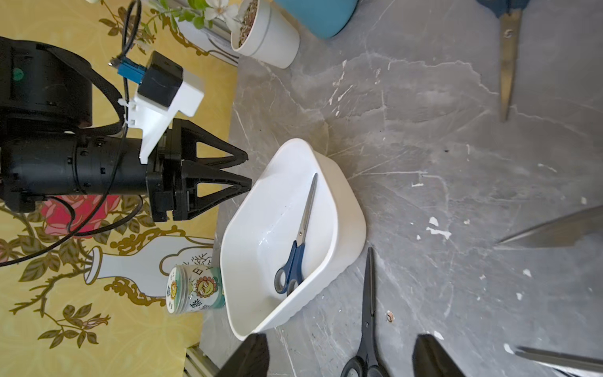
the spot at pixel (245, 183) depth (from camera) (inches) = 13
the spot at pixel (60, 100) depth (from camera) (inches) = 10
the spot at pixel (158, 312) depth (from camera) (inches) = 24
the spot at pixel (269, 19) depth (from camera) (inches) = 17
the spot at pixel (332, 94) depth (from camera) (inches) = 15
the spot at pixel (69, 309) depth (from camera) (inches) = 21
